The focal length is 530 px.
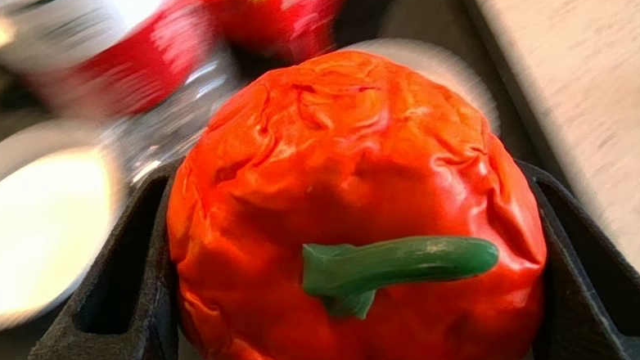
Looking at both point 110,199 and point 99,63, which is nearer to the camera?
point 99,63

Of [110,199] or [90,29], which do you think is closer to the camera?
[90,29]

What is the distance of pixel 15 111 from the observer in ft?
1.093

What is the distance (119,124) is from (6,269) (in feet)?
0.374

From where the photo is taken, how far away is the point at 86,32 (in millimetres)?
180

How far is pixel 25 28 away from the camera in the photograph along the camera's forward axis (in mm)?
173

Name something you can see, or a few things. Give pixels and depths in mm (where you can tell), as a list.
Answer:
- orange fruit (353,240)
- bottle (108,28): 184 mm
- white plate (18,223): 286 mm

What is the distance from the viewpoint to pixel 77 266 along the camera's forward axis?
26.2cm

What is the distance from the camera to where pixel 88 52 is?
0.614 ft

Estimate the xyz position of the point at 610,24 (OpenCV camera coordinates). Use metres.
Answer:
(0.143, -0.077, 0.267)

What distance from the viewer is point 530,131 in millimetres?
244

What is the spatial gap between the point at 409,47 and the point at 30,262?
0.229 m

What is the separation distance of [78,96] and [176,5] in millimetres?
53

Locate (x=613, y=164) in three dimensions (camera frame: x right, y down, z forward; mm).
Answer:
(125, -7, 229)

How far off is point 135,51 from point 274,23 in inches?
3.87

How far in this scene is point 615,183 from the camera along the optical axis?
225 mm

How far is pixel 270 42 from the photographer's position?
0.943 ft
